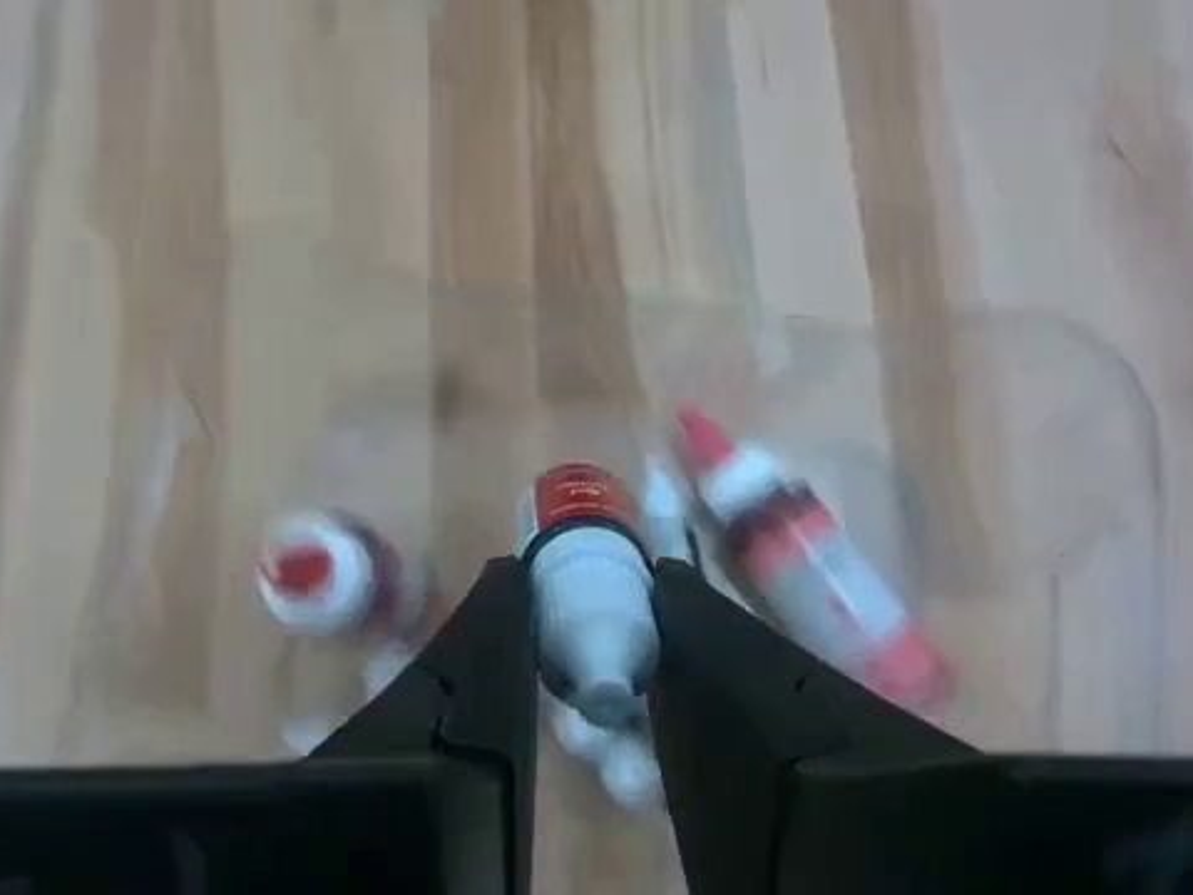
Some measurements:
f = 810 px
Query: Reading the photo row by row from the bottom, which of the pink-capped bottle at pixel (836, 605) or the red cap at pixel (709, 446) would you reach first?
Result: the pink-capped bottle
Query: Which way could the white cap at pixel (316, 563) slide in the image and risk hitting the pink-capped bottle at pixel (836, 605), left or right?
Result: right
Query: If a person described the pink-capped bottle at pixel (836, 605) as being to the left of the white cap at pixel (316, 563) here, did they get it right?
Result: no
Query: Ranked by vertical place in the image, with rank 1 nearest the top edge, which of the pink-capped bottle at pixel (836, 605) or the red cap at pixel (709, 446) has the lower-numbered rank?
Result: the red cap
